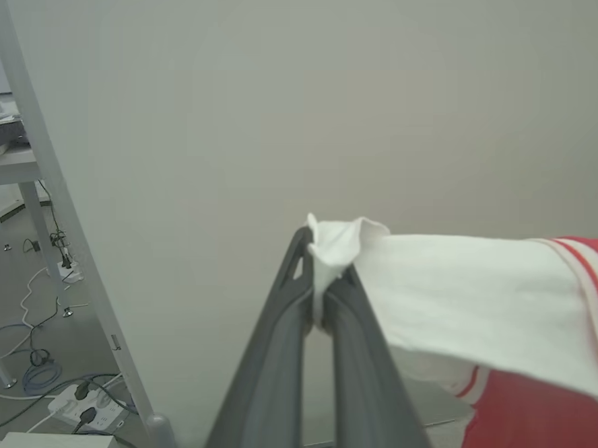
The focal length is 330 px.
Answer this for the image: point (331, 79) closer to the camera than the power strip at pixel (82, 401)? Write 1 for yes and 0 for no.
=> 1
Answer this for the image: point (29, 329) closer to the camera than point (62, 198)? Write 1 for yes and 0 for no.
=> 0
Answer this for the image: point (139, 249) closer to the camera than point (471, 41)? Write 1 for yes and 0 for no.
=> 0
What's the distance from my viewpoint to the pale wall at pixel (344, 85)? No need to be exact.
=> roughly 0.42 meters
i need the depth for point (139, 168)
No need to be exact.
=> roughly 0.44 meters
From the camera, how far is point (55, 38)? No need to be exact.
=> roughly 0.37 meters
